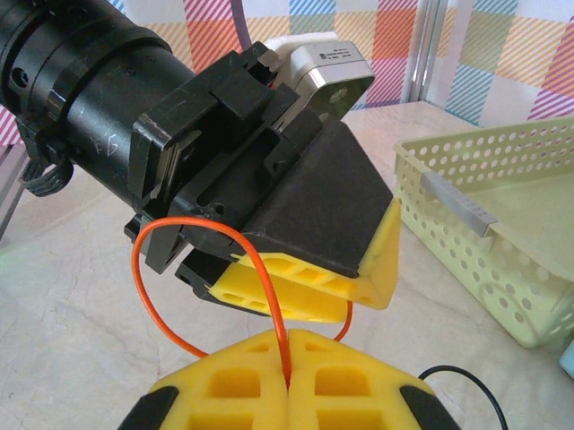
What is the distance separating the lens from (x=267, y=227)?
0.097m

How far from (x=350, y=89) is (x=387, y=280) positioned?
100 millimetres

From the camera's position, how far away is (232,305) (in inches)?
6.05

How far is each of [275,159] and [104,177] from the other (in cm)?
6.0

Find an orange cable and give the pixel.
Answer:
[136, 254]

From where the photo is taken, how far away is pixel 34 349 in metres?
0.264

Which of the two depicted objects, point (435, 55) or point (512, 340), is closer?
point (512, 340)

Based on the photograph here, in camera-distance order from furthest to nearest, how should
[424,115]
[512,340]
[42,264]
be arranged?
[424,115], [42,264], [512,340]

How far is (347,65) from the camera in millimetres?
166

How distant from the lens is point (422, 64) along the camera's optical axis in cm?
72.0

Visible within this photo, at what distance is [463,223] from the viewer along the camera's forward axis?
0.936 ft

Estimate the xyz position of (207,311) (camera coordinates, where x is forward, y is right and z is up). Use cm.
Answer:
(29.3, -6.3, -7.9)

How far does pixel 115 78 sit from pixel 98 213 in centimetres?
34.0

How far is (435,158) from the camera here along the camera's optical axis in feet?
1.259

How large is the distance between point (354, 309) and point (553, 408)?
0.461ft

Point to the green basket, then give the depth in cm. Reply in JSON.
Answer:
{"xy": [484, 233], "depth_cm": 25.4}

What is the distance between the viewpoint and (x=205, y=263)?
143mm

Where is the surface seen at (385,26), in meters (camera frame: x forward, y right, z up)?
(0.668, 0.196, 0.363)

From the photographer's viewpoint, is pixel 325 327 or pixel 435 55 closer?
pixel 325 327
